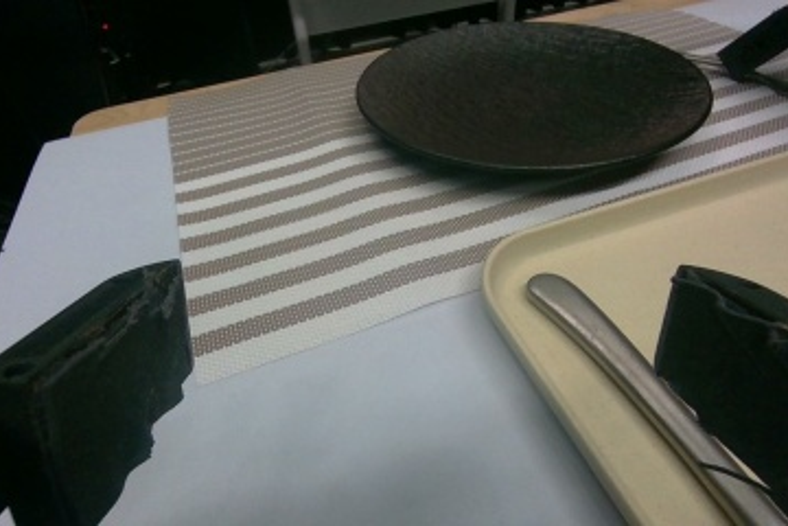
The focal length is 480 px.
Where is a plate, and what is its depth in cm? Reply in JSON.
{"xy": [513, 95], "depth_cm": 31.3}
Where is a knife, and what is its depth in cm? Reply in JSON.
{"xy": [554, 294], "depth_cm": 18.6}
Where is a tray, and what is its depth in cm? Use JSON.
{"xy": [747, 222], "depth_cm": 21.4}
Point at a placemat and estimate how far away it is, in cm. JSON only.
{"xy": [338, 235], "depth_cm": 23.6}
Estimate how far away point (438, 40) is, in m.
0.361
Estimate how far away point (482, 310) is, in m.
0.195
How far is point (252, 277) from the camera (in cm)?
21.9
